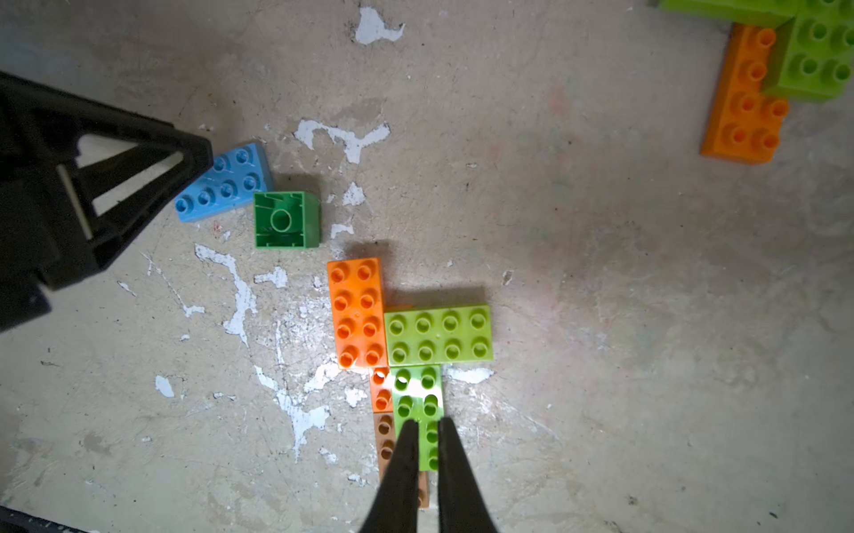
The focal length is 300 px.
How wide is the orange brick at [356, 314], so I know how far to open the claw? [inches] 1.2 inches
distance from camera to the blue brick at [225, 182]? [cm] 18.9 centimetres
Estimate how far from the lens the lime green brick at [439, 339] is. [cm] 18.0 centimetres
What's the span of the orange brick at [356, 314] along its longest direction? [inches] 2.5 inches
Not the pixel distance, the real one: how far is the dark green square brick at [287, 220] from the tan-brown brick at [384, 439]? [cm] 14.6 centimetres
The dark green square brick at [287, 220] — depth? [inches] 7.3 inches
